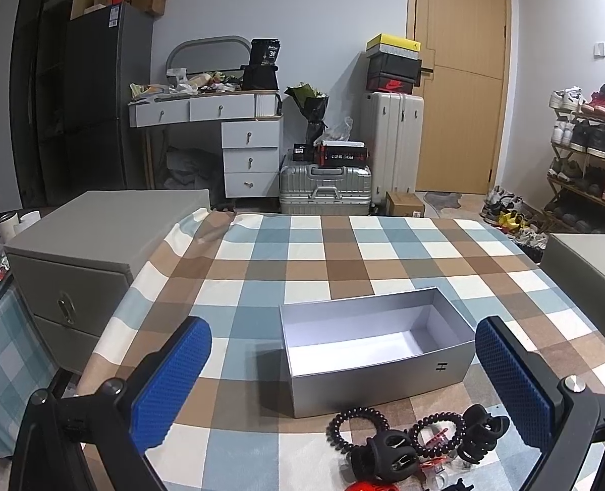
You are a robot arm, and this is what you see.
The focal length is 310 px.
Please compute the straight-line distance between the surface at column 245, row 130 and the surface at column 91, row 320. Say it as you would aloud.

One hundred forty-four centimetres

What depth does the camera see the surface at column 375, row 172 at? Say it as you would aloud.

One hundred seventy-three centimetres

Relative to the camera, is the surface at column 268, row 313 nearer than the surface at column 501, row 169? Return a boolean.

True

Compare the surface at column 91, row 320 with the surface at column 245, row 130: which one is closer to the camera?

The surface at column 91, row 320

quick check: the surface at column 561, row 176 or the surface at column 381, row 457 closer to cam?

The surface at column 381, row 457

